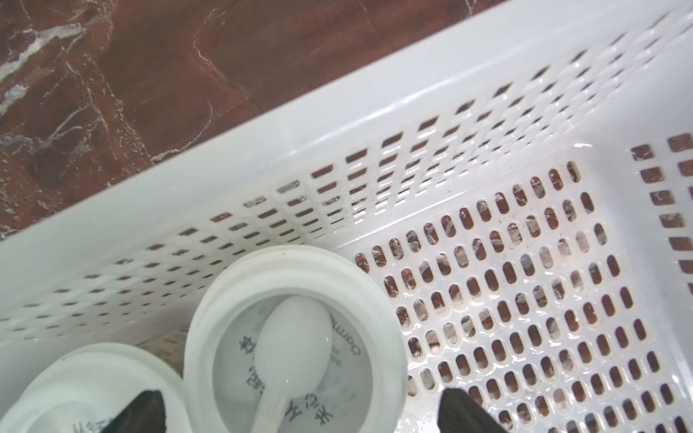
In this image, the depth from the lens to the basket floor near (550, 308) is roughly 19 cm.
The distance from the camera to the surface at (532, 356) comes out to 19 cm.
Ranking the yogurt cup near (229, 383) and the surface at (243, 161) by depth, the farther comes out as the yogurt cup near (229, 383).
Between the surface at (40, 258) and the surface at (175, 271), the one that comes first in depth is the surface at (40, 258).
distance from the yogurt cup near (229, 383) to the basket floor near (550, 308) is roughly 16 cm
